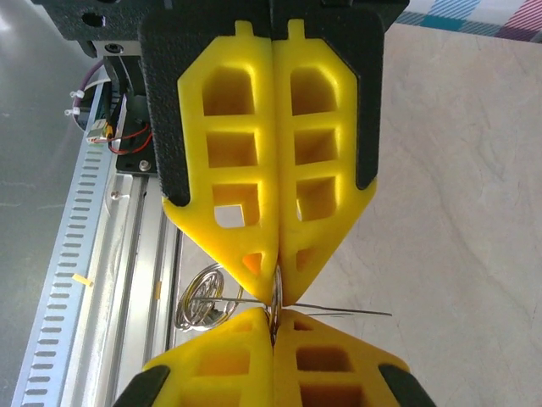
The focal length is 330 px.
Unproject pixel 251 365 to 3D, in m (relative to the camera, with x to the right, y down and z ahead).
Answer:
(-0.003, 0.031, 0.064)

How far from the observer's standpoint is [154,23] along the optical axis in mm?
62

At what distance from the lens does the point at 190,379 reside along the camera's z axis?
60 mm

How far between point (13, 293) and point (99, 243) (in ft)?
0.31

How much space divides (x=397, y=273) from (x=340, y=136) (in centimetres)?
38.4

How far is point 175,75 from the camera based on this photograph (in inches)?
2.53

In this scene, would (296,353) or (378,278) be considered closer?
(296,353)

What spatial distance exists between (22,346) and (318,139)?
383 mm

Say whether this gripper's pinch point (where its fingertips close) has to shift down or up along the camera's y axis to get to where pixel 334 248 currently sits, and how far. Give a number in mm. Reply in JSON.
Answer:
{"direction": "up", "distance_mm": 24}

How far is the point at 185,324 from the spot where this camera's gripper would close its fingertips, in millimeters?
281

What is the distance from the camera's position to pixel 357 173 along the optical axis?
0.252 ft

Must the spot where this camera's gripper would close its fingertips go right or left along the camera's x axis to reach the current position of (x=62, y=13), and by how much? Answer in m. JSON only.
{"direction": "left", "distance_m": 0.052}

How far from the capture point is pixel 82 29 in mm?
88

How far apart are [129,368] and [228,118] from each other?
0.34 m

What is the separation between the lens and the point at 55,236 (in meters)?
0.37

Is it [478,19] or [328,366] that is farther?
[478,19]

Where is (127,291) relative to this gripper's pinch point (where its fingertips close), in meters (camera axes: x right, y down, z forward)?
(-0.152, 0.058, 0.264)

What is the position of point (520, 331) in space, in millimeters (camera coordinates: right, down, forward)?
(313, 157, 408)

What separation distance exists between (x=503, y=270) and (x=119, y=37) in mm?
514

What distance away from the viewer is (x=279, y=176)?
0.243 ft

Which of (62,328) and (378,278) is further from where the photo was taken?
(378,278)

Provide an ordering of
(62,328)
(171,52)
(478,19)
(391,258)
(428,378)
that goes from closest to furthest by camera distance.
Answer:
(171,52) < (62,328) < (428,378) < (391,258) < (478,19)

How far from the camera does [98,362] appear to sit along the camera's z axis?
1.069ft

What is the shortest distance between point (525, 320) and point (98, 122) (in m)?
0.60

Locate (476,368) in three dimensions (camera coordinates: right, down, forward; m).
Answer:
(0.242, 0.189, 0.381)

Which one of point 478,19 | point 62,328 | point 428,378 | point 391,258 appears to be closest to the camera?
point 62,328

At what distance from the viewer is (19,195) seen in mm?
379
